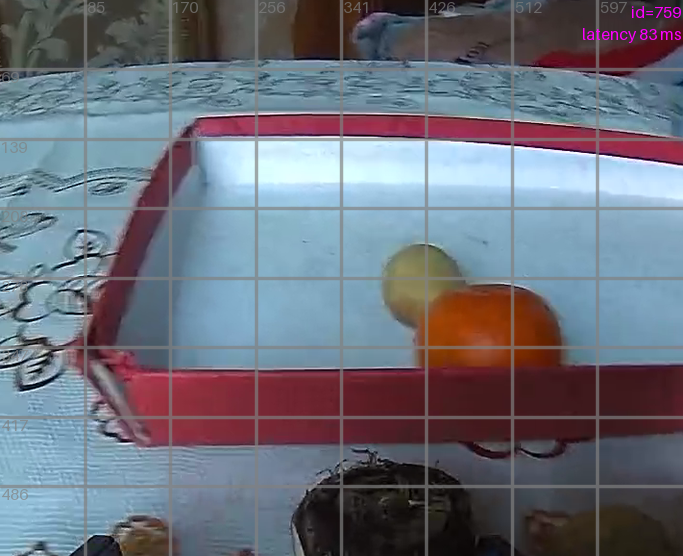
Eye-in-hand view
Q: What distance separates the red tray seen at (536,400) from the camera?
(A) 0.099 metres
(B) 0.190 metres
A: (B) 0.190 metres
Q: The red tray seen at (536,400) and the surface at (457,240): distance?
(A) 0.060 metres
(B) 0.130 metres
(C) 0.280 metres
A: (B) 0.130 metres
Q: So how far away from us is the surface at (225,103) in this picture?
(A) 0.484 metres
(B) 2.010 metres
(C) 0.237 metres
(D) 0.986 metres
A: (A) 0.484 metres
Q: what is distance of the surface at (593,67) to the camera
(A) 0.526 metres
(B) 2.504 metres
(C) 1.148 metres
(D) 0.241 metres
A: (C) 1.148 metres
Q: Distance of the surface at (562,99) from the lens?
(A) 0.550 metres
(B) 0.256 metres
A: (A) 0.550 metres
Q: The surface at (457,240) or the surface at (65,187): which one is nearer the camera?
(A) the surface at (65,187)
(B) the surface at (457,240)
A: (B) the surface at (457,240)
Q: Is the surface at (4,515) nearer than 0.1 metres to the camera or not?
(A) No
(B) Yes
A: (A) No
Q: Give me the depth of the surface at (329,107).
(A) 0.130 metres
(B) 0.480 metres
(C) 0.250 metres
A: (B) 0.480 metres
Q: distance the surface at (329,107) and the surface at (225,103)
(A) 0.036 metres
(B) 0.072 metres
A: (B) 0.072 metres
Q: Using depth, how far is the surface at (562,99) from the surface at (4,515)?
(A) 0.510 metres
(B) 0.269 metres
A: (A) 0.510 metres
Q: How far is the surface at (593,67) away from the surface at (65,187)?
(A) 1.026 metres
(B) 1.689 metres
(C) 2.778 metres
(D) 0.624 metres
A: (A) 1.026 metres
